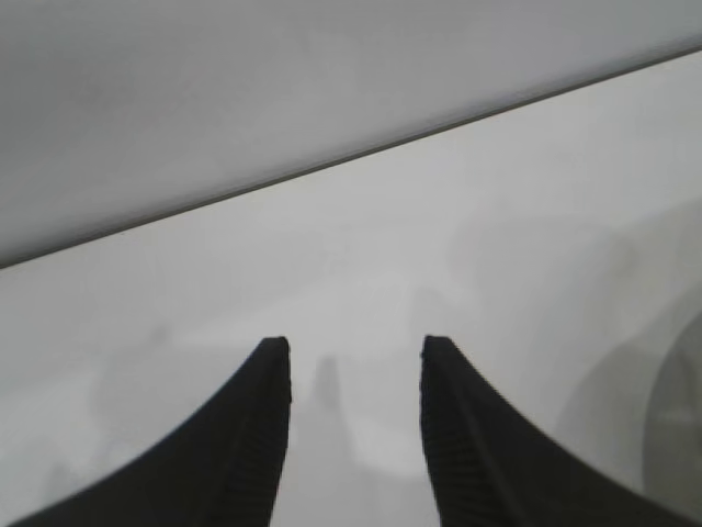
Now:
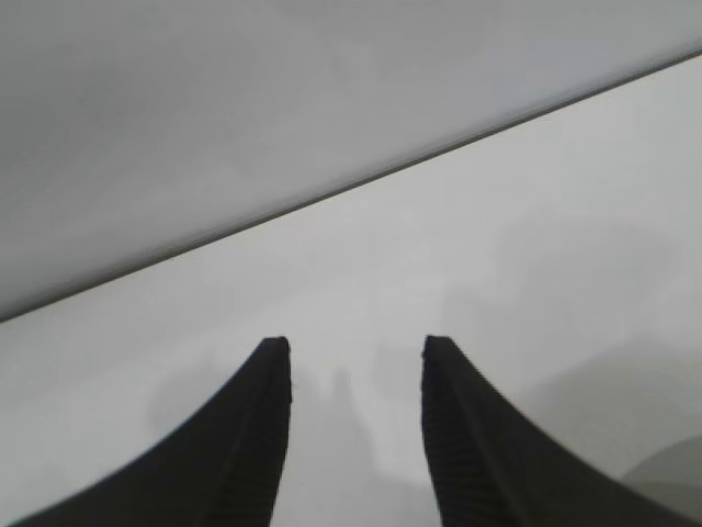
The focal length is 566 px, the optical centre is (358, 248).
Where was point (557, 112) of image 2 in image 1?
[551, 106]
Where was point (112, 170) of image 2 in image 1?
[58, 132]
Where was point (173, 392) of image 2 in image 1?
[119, 386]
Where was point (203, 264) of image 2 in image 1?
[161, 245]
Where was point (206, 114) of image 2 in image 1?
[172, 75]
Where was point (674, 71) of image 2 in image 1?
[671, 73]
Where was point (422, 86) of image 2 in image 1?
[415, 65]
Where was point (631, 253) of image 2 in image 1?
[619, 259]
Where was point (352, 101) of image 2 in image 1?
[338, 75]
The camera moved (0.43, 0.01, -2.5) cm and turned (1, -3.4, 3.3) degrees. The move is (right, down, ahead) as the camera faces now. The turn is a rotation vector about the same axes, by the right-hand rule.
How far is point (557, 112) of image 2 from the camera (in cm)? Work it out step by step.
In image 1: (551, 106)
Lens distortion: small
Without the rotation = (551, 106) rotated by (-1, 3.4, -3.3) degrees = (580, 101)
Parallax in x = 580 - 557 = 23 px
Pixels from centre = 580 - 358 = 222 px
Depth = (focal length * move right - pixels from centre * move ahead) / parallax = (566 * 0.43 - 222 * (-2.5)) / 23 = (243.38 - (-555)) / 23 = 798.38 / 23 = 34.7 cm
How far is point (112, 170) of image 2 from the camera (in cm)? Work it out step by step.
In image 1: (58, 132)
Lens distortion: small
Without the rotation = (58, 132) rotated by (-1, 3.4, -3.3) degrees = (95, 161)
Parallax in x = 95 - 112 = -17 px
Pixels from centre = 95 - 358 = -263 px
Depth = (focal length * move right - pixels from centre * move ahead) / parallax = (566 * 0.43 - (-263) * (-2.5)) / (-17) = (243.38 - 657.5) / (-17) = -414.12 / (-17) = 24.4 cm
